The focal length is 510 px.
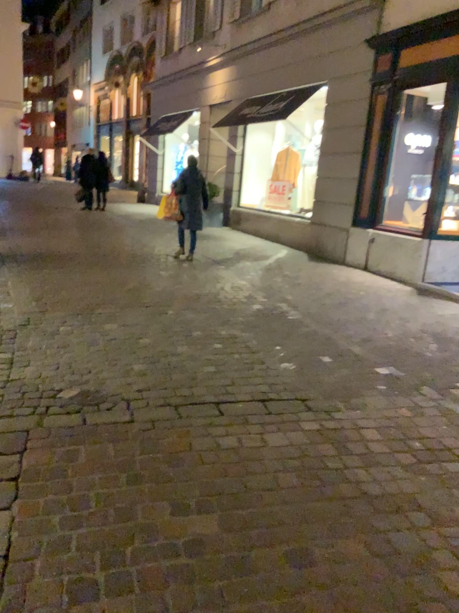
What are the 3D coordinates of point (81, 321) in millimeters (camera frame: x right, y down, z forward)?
(-1206, 173, 4176)

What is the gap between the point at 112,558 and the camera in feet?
5.71

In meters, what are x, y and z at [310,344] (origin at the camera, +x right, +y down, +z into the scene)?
(0.66, 0.36, 4.12)

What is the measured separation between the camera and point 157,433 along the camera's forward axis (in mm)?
2568

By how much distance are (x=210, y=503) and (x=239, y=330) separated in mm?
2303

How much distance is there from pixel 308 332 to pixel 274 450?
2020 mm

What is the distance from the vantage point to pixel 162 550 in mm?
1791

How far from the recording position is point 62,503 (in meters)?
1.99

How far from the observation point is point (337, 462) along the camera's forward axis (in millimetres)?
2443

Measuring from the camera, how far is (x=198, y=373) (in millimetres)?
3367

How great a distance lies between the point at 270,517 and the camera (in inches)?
79.1

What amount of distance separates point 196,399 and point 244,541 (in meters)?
1.18

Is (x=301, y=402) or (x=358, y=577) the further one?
(x=301, y=402)

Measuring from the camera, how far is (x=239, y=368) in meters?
3.51

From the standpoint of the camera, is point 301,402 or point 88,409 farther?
point 301,402

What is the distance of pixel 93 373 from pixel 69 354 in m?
0.37

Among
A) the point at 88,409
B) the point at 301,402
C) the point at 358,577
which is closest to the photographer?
the point at 358,577

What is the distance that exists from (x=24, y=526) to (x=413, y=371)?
2.89m

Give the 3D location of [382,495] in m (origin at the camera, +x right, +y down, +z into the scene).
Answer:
(0.67, 0.85, 2.22)

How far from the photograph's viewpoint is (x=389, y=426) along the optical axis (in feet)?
9.43

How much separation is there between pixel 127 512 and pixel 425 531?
3.87 feet

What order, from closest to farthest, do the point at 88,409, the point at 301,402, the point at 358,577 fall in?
the point at 358,577
the point at 88,409
the point at 301,402

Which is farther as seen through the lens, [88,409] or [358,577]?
[88,409]
